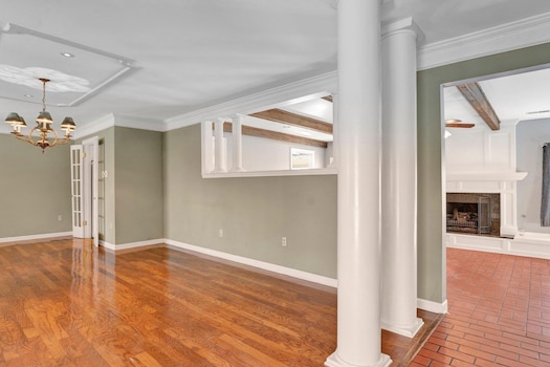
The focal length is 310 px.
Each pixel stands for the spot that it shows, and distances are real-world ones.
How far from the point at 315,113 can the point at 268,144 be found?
8.35 ft

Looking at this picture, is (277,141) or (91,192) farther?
(277,141)

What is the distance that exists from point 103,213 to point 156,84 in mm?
3483

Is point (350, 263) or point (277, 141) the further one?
point (277, 141)

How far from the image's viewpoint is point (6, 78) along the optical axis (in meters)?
3.65

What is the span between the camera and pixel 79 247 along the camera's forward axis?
594 cm

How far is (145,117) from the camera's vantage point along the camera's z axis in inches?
234

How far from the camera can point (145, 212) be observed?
20.0 ft

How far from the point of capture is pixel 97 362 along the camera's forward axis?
2.12 meters

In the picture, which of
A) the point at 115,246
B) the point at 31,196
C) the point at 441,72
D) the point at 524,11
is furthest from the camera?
the point at 31,196

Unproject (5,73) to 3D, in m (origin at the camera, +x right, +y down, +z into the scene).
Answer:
(-3.05, -1.24, 3.52)

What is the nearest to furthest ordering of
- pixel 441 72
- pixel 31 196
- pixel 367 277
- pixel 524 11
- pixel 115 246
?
pixel 367 277 → pixel 524 11 → pixel 441 72 → pixel 115 246 → pixel 31 196

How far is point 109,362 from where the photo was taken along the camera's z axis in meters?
2.12

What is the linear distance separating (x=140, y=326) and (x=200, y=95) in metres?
3.21

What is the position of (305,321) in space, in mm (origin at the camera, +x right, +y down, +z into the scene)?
(276, 1257, 2758)

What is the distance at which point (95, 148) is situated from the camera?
624 cm

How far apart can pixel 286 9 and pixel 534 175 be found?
6129 mm

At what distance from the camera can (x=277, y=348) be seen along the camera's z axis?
230 cm

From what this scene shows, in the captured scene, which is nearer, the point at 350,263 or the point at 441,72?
the point at 350,263

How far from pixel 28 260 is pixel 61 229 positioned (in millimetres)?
2445

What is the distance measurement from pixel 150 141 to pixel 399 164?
5113 millimetres

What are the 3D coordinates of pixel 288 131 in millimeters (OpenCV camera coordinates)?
(331, -1257, 7521)

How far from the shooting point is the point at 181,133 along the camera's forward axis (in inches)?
235
